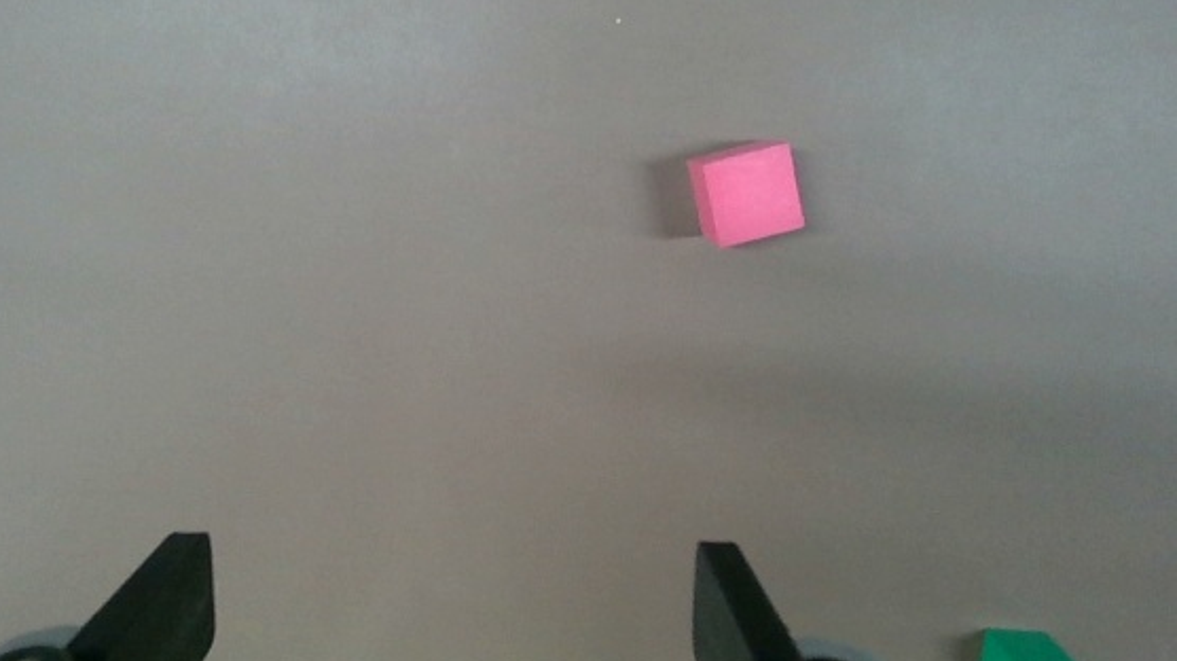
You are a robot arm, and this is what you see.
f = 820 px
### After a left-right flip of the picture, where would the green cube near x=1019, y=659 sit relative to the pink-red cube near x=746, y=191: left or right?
left

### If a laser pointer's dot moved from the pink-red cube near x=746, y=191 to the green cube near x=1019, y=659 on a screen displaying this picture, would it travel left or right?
right

